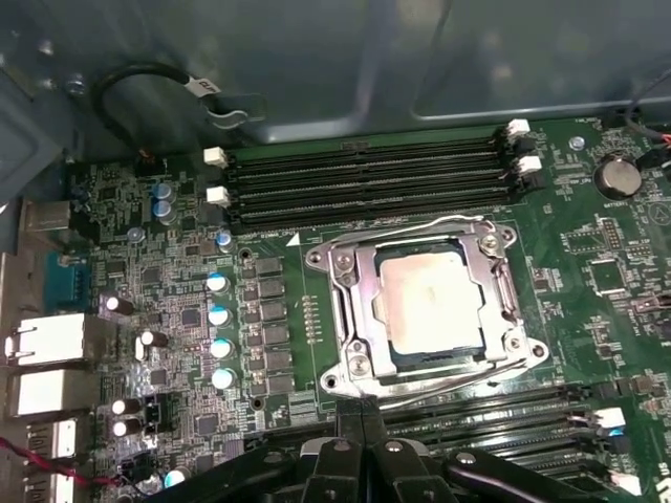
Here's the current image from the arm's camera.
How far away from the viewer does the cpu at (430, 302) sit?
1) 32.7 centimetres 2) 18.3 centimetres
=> 2
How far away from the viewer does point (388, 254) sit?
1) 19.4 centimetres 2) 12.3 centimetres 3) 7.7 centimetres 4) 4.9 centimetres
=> 1
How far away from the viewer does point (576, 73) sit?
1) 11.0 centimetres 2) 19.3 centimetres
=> 2
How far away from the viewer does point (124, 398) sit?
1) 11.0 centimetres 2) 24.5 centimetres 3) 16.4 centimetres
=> 3
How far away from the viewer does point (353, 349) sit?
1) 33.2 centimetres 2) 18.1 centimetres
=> 2
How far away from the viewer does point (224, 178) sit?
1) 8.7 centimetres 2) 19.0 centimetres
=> 2
